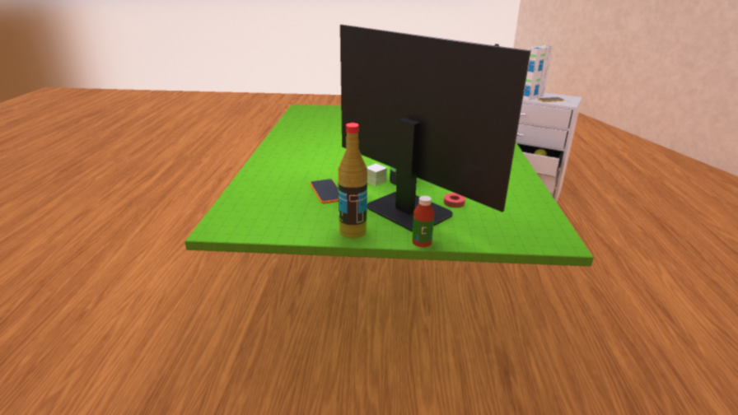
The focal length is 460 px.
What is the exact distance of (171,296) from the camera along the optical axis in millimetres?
2233

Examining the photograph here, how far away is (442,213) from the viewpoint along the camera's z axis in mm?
1341

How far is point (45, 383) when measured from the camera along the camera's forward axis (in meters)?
1.76

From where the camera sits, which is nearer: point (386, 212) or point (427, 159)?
point (427, 159)

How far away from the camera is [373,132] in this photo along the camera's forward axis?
1373 millimetres

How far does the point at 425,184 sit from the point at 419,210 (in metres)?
0.40

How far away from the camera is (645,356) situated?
6.297ft

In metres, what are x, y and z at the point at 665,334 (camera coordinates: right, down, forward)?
(1.312, 0.562, 2.034)

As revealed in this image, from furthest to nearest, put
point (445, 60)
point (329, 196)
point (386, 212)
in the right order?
1. point (329, 196)
2. point (386, 212)
3. point (445, 60)

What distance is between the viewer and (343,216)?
3.973ft

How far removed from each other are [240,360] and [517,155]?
1382 mm

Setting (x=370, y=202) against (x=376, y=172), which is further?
(x=376, y=172)

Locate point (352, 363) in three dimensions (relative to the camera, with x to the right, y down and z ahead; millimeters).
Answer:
(-65, 633, 1866)

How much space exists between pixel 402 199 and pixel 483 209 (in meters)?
0.26

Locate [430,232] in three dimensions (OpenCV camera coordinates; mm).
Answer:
(158, 65, 1183)

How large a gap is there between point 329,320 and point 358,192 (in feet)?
3.55

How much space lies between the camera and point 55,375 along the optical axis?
179.6 centimetres

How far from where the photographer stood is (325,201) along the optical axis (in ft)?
4.62

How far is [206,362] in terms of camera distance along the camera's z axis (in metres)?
1.86

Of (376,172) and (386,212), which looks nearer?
(386,212)

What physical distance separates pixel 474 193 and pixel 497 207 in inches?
2.71

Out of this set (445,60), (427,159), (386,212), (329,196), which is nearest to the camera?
(445,60)

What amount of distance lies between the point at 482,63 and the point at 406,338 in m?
1.31
